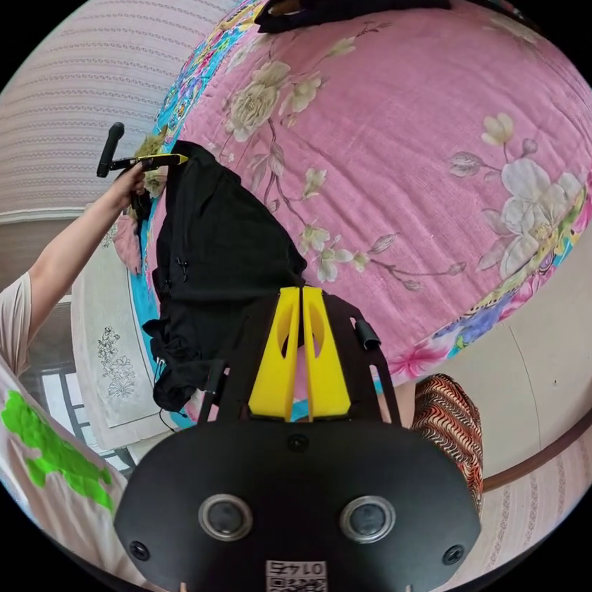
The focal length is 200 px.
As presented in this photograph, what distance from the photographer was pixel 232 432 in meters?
0.048

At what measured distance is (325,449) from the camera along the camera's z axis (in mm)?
44

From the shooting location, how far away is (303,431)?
0.048 m

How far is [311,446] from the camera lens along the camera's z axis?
45 mm

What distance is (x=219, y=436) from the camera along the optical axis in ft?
0.151

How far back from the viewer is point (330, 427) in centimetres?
4.9
